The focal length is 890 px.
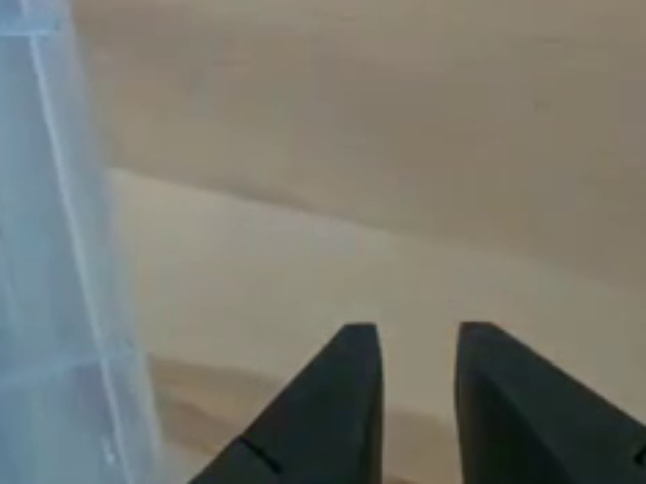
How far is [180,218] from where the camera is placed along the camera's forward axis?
18.3 centimetres

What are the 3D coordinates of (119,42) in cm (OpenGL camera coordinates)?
(-4.2, 4.1, -18.6)

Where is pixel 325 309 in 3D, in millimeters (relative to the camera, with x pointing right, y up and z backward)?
(1, -12, -166)

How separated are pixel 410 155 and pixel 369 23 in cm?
2.4

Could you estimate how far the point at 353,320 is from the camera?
163mm

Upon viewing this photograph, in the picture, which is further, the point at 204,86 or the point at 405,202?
the point at 204,86

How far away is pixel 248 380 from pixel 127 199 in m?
0.046

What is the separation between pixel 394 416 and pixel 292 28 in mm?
72

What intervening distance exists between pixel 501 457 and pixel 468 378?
0.048 feet

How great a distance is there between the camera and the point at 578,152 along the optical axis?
0.451ft

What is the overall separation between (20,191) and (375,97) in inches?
3.58

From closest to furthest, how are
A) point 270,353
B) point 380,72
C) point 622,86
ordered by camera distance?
point 622,86
point 380,72
point 270,353

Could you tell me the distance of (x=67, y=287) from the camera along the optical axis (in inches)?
7.92

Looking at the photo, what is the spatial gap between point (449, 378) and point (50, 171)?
101 mm

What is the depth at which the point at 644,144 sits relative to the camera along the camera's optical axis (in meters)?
0.132

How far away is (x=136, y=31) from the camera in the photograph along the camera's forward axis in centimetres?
18.3

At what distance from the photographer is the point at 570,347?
142 mm

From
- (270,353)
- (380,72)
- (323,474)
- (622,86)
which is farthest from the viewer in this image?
(270,353)

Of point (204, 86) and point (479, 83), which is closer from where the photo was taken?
point (479, 83)

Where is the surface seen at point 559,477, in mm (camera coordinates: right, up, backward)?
(19, -19, -72)

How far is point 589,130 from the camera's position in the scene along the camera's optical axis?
136 millimetres

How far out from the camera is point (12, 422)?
21.0 centimetres

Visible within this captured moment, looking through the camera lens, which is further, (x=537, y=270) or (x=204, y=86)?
(x=204, y=86)
